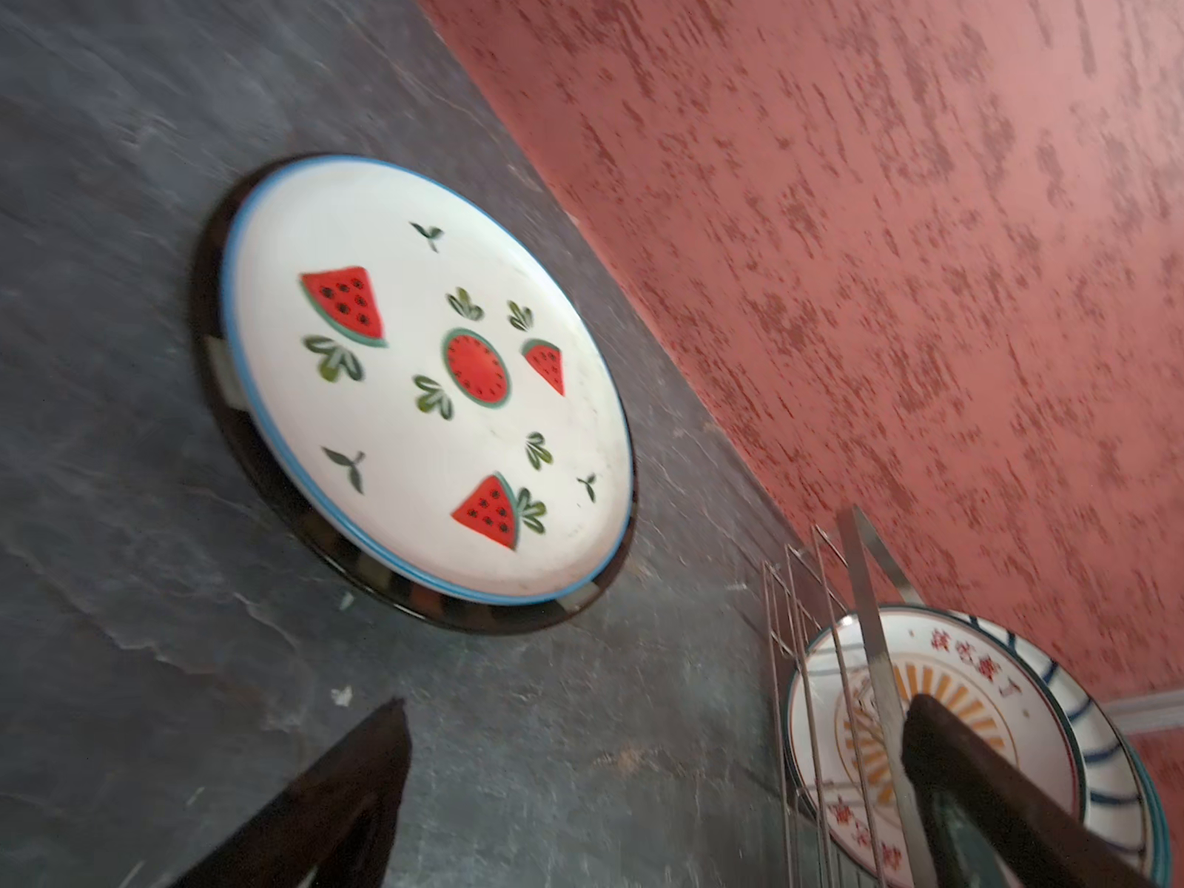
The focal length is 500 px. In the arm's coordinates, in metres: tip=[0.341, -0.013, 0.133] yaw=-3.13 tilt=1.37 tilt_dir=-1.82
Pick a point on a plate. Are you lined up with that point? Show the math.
Plate: at (433, 396)
Spot straight below the gripper: (321, 820)
Error right in the picture ≈ -0.027 m (as if seen from straight overhead; perspective puts the point's pixel right of the landing spot)
Error up in the picture ≈ 0.136 m
Picture right, in the arm's axes = (cos(yaw), sin(yaw)) = (cos(-3.13), sin(-3.13)) = (-1.000, -0.012)
Picture up, in the arm's axes = (-sin(yaw), cos(yaw)) = (0.012, -1.000)
Move = error right * picture right + error up * picture up = -0.027 * (-1.000, -0.012) + 0.136 * (0.012, -1.000) = (0.029, -0.136) m
New position = tip + move = (0.341, -0.013) + (0.029, -0.136) = (0.370, -0.149) m
Length of the move = sqrt(0.029^2 + (-0.136)^2) = 0.139 m
Lined up (within 0.02 m)? 0.139 >= 0.02, so no
